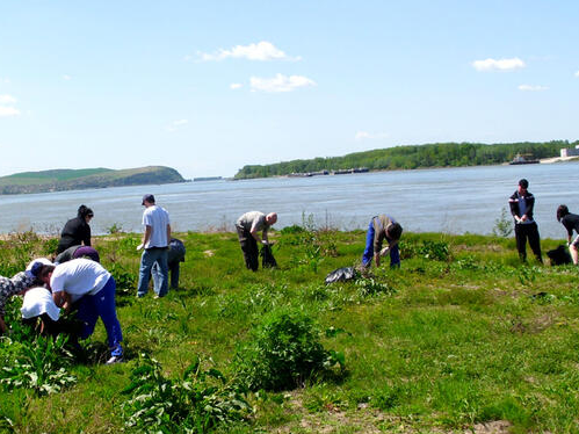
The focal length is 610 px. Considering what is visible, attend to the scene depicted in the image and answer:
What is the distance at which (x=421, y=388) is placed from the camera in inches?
233

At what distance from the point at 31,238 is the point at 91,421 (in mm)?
16639

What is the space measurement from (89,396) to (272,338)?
1.91 metres

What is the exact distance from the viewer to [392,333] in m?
7.99

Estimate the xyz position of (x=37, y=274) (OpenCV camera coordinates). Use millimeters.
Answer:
(-3076, 704, 7477)

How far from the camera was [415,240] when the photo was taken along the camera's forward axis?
18364 millimetres

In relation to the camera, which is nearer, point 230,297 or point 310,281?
point 230,297

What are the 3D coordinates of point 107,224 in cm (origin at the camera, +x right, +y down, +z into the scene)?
(-1192, 51, 4004)

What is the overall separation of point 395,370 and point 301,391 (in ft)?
3.50

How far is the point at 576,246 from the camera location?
12931 millimetres

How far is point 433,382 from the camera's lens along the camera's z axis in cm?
604

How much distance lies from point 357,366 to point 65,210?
6715 cm

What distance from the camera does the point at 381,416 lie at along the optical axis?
17.9 feet

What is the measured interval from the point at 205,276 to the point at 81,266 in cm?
555

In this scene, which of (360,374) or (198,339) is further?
(198,339)

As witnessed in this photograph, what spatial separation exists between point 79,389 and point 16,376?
635 millimetres

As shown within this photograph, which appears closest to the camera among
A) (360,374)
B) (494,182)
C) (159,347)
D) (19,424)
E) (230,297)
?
(19,424)

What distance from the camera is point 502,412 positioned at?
523 cm

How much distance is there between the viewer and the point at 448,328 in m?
7.95

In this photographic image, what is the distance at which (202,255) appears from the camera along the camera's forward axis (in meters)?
16.4

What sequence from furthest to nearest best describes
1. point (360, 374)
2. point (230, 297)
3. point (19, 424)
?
point (230, 297)
point (360, 374)
point (19, 424)

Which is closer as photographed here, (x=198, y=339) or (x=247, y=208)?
(x=198, y=339)

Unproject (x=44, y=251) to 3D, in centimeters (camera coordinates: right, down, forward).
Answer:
(-678, 95, 1696)
